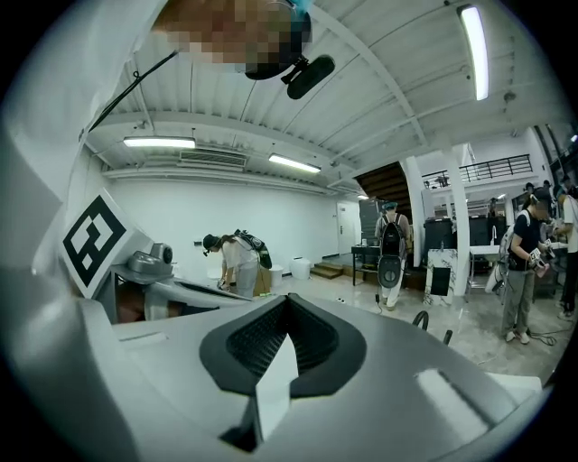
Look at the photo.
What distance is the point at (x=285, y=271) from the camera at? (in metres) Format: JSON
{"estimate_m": 3.72}
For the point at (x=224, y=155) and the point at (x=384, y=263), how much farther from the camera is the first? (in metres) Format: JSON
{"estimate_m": 0.55}
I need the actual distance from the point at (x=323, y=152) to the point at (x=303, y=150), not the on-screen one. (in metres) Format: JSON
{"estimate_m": 0.49}
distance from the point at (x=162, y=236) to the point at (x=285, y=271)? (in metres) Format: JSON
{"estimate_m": 3.15}
